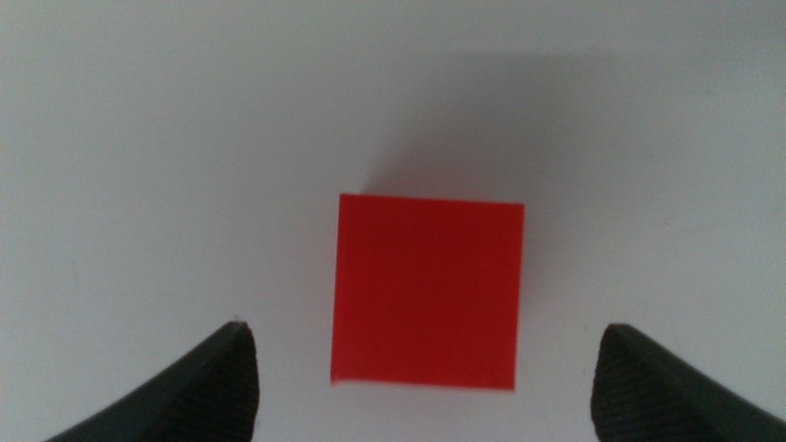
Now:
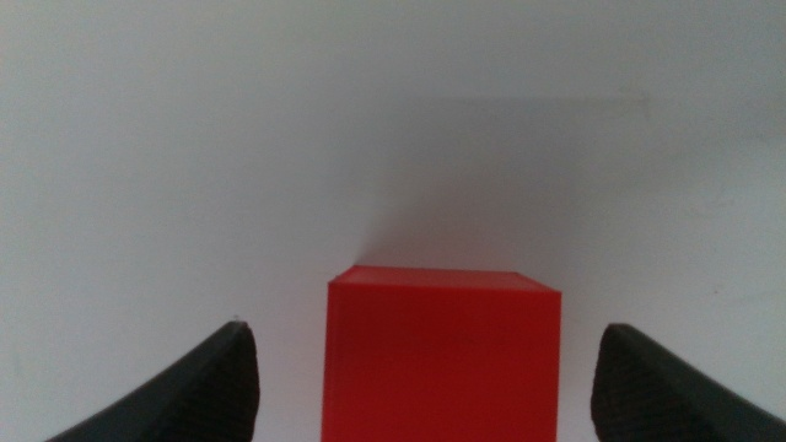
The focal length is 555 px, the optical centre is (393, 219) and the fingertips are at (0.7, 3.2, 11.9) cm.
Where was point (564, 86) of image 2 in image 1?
[541, 44]
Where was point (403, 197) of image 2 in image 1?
[402, 137]
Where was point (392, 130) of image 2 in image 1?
[393, 81]
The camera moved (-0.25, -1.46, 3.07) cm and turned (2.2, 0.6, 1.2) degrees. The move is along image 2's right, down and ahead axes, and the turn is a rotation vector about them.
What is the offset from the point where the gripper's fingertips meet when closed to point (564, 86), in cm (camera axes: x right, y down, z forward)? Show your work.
In image 1: (541, 44)
Lens distortion: small
With the camera's turn undone = (541, 44) rotated by (-2.2, -0.6, -1.2) degrees = (530, 65)
Shift in x = 530 - 564 = -34 px
Pixels from centre = 530 - 393 = 137 px
Depth = (focal length × move right - pixels from centre × move ahead) / shift = (555 × (-0.25) - 137 × 3.07) / (-34) = (-138.75 - 420.59) / (-34) = -559.34 / (-34) = 16.5 cm
Right of the camera = (x - centre x) × depth / focal length = (564 - 393) × 16.5 / 555 = 5.1 cm
Down from the camera = (y - centre y) × depth / focal length = (86 - 219) × 16.5 / 555 = -4.0 cm
From the fingertips = (right, down, depth) - fingertips = (5.1, -4.0, 16.5) - (0.7, 3.2, 11.9) = (4.4, -7.2, 4.6) cm
Between the fingers? no
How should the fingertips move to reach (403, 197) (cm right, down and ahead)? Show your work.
In image 1: (402, 137)
Lens distortion: small
With the camera's turn undone = (402, 137) rotated by (-2.2, -0.6, -1.2) degrees = (395, 159)
Shift in y = 159 - 197 = -38 px
Pixels from centre = 159 - 219 = -60 px
Depth = (focal length × move down - pixels from centre × move ahead) / shift = (555 × (-1.46) - (-60) × 3.07) / (-38) = (-810.3 - (-184.2)) / (-38) = -626.1 / (-38) = 16.5 cm
Right of the camera = (x - centre x) × depth / focal length = (403 - 393) × 16.5 / 555 = 0.3 cm
Down from the camera = (y - centre y) × depth / focal length = (197 - 219) × 16.5 / 555 = -0.7 cm
From the fingertips = (right, down, depth) - fingertips = (0.3, -0.7, 16.5) - (0.7, 3.2, 11.9) = (-0.4, -3.9, 4.6) cm
Between the fingers? no
